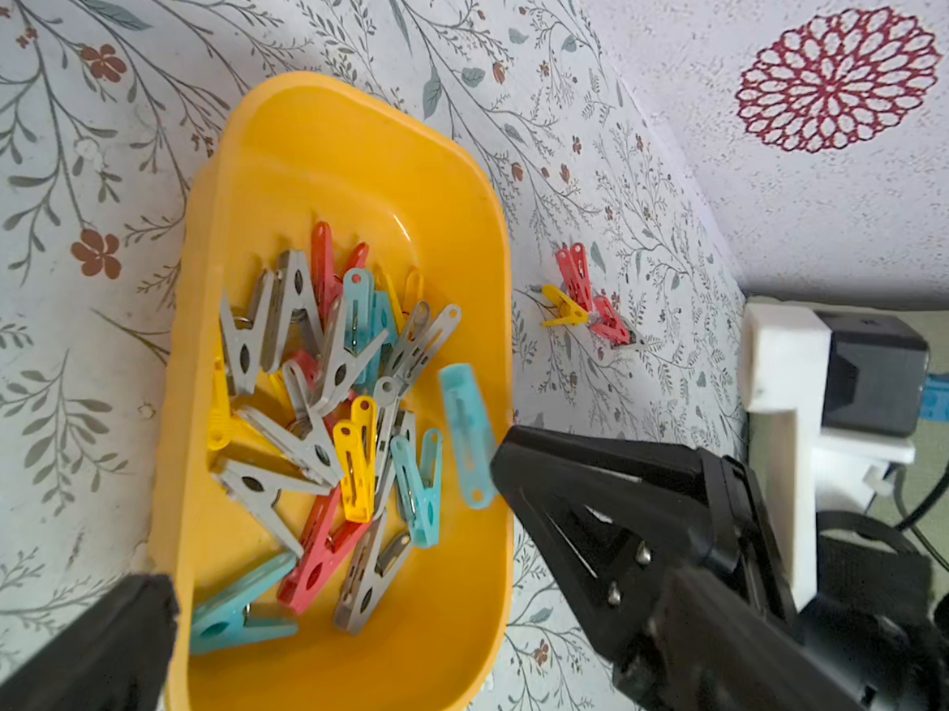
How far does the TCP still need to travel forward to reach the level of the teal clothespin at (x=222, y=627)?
About 7.6 centimetres

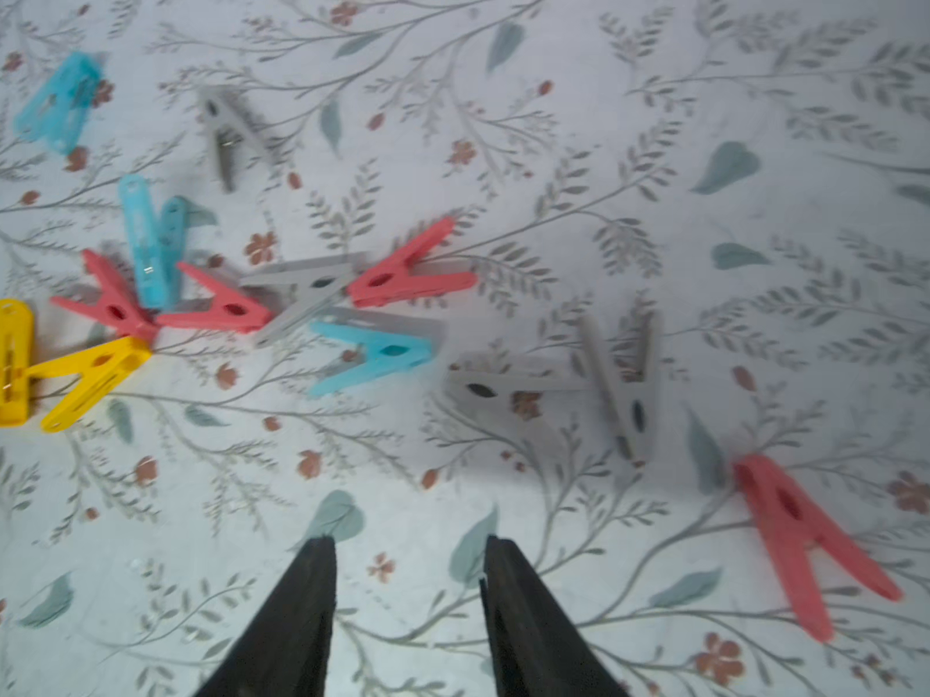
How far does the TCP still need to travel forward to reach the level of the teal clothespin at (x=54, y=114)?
About 18.2 centimetres

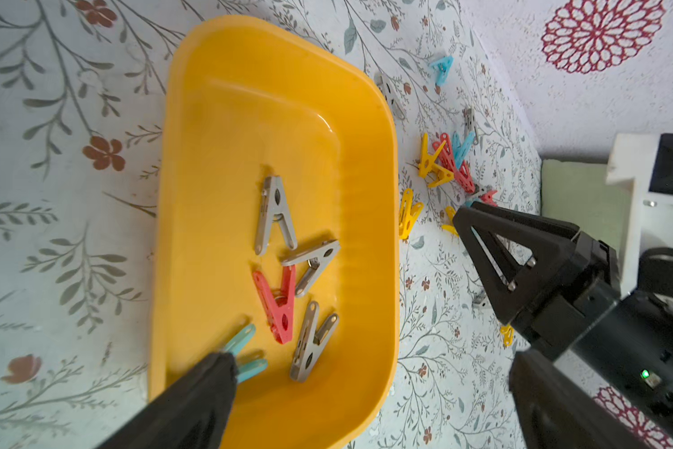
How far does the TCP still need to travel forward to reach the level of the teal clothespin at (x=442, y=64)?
About 41.0 centimetres

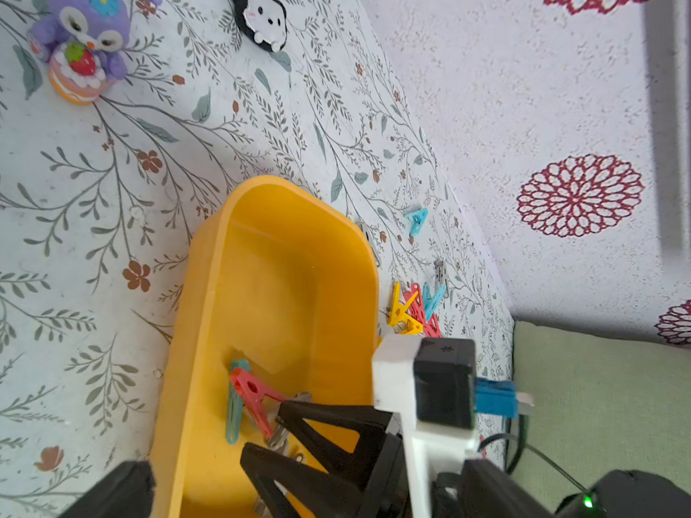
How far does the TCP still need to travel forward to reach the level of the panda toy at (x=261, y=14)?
About 30.5 centimetres

